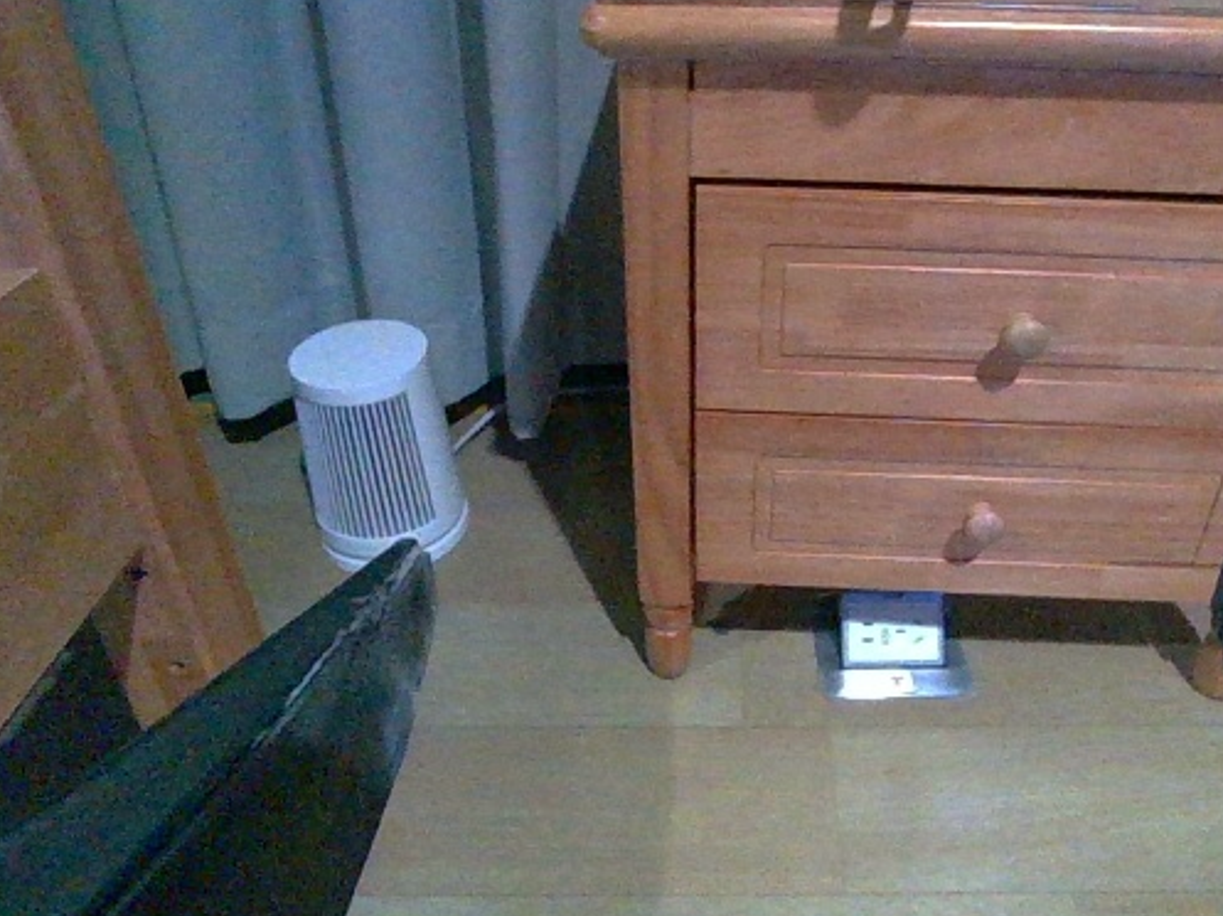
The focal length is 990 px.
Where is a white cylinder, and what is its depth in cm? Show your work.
Pixel: (372, 419)
Endpoints: (306, 458), (446, 430)
Size in the image = sqrt((446 - 306)^2 + (458 - 430)^2) = 143 px
True size ≈ 11.3 cm
Depth = focal length * true size / size in the image = 990 * 11.3 / 143 = 78.2 cm
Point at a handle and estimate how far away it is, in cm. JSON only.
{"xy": [1022, 338], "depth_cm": 56.9}
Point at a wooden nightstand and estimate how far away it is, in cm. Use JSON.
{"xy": [1034, 284], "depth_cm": 55.6}
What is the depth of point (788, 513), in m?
0.657
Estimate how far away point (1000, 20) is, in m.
0.468
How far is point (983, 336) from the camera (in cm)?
57.5
